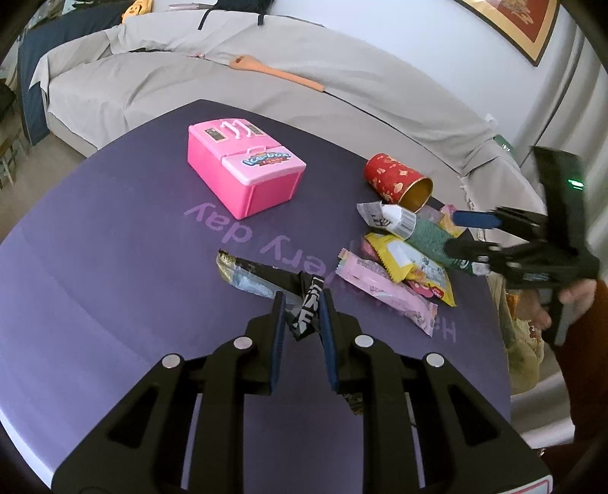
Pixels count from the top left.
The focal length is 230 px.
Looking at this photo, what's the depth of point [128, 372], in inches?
around 3.6 in
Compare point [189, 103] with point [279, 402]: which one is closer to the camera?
point [279, 402]
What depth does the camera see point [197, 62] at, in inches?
around 27.2 in
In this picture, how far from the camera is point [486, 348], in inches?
around 7.8 in
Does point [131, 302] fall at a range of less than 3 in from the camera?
no
